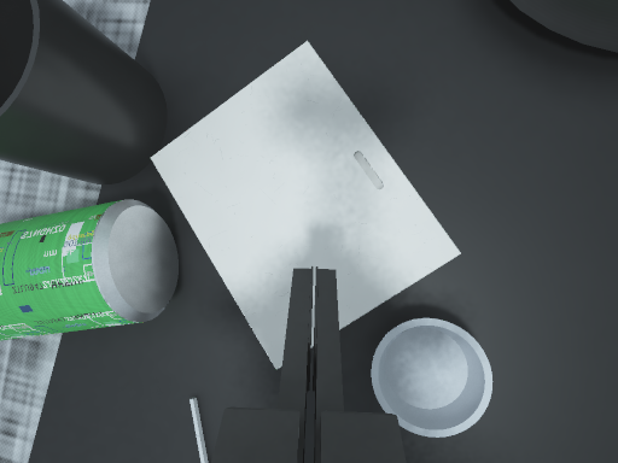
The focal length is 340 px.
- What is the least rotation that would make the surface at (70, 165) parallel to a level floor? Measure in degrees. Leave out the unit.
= 90
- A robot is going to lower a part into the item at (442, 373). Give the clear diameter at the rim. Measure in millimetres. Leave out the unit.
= 51
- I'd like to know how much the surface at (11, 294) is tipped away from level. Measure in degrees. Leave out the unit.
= 16
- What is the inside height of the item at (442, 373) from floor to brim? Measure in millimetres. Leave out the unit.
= 14
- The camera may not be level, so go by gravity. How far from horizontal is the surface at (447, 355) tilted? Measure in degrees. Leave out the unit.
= 0
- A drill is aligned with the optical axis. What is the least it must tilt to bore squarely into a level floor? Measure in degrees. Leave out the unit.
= 10
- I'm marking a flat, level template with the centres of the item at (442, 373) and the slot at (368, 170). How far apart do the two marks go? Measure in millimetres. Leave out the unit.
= 112
